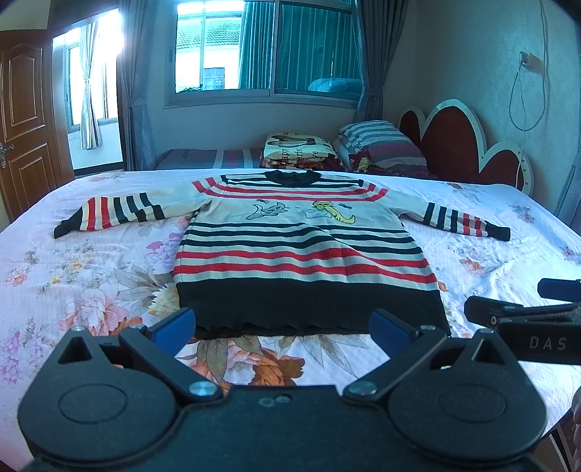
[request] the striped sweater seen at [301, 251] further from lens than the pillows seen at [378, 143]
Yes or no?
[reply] No
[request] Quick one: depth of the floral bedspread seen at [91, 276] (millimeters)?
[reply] Roughly 333 millimeters
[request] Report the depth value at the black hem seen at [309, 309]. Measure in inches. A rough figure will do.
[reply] Roughly 13 inches
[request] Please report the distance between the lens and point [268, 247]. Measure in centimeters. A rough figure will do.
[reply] Roughly 44 centimeters
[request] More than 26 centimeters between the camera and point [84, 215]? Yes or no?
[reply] Yes
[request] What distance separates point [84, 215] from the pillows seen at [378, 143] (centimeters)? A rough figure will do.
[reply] Roughly 164 centimeters
